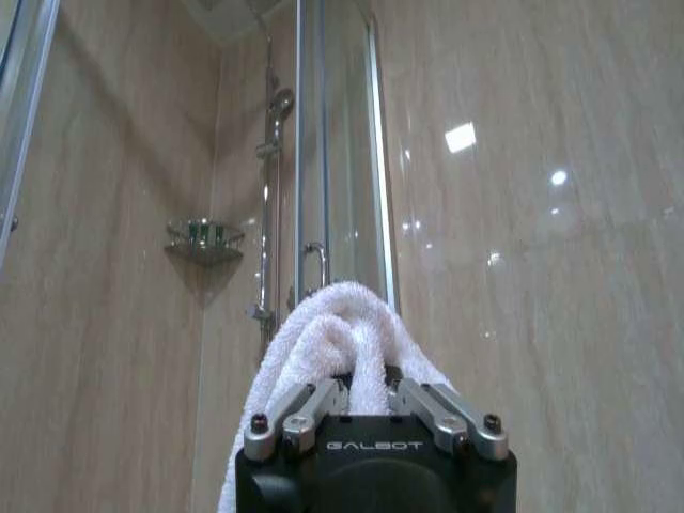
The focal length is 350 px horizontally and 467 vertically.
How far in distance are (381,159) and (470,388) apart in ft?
2.10

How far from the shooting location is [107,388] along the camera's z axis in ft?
3.64

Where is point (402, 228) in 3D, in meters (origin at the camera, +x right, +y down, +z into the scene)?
(0.192, -0.082, 1.169)

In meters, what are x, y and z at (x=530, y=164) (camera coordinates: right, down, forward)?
(0.551, -0.215, 1.024)

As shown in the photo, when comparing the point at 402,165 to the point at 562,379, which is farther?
the point at 402,165

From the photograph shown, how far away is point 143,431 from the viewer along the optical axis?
119.7cm

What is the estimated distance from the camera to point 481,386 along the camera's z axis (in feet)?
3.14

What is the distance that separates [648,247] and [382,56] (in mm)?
971

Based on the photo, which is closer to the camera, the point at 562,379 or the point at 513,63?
the point at 562,379

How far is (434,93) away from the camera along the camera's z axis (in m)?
1.21

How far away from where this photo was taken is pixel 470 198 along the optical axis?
3.573 ft

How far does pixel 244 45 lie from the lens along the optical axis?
5.664 feet

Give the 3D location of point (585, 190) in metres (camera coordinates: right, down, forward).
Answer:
(0.659, -0.144, 0.945)

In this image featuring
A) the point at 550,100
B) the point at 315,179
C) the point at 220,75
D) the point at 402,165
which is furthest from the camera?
the point at 220,75

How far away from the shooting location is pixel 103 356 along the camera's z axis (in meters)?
1.11

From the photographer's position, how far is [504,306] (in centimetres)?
97.9

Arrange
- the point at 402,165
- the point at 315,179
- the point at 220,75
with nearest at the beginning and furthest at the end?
the point at 315,179 < the point at 402,165 < the point at 220,75

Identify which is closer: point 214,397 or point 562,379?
point 562,379

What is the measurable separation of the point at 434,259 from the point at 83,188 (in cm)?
115.1

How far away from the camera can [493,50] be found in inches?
44.90

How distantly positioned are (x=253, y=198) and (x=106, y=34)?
685 mm

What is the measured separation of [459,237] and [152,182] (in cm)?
116.2

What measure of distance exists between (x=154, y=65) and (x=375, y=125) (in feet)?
3.13
